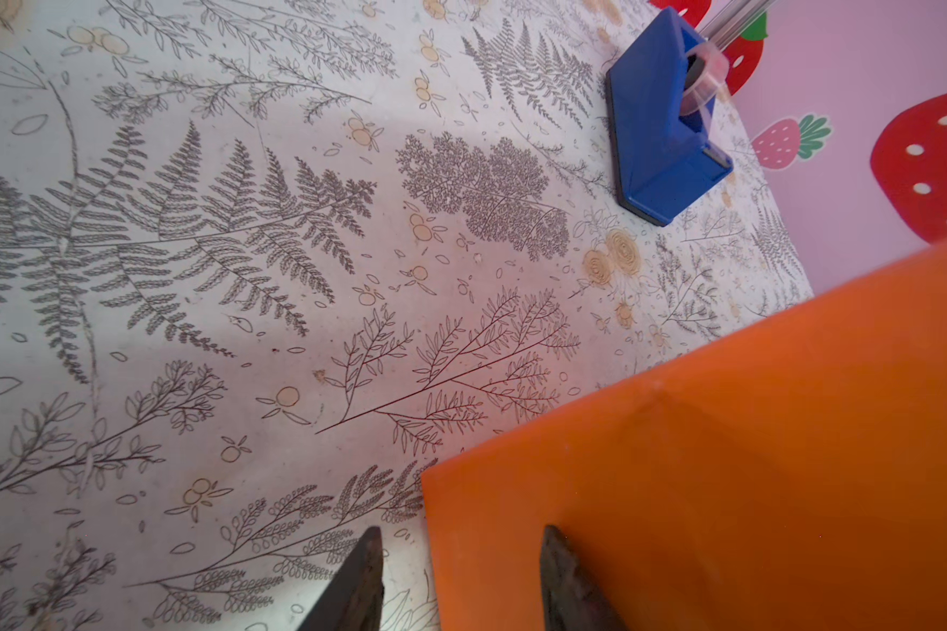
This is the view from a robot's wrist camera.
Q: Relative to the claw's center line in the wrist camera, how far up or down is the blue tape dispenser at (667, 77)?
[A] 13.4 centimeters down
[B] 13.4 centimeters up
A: B
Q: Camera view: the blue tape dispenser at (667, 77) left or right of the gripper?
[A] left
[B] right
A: B
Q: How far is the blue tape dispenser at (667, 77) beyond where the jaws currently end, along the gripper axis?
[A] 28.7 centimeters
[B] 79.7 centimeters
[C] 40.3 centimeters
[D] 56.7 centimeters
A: A
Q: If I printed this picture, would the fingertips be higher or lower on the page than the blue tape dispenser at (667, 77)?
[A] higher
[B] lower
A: B
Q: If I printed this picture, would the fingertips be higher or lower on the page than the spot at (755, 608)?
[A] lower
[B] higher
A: B
